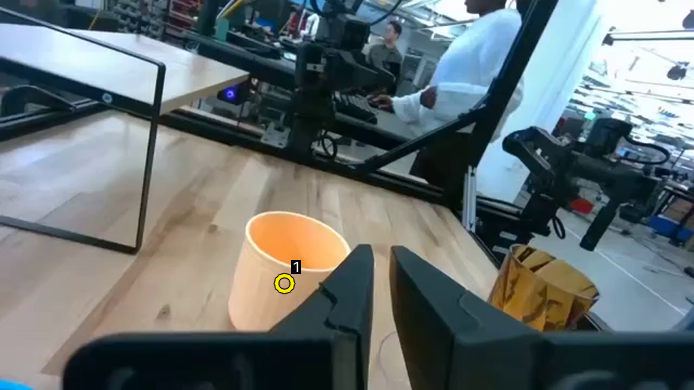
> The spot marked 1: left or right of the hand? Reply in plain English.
The spot marked 1 is positioned to the gripper's left.
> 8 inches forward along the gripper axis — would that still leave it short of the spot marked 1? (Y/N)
N
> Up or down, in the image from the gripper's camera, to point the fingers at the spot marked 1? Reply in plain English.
To line up on the spot marked 1, the camera view shows the gripper should go down.
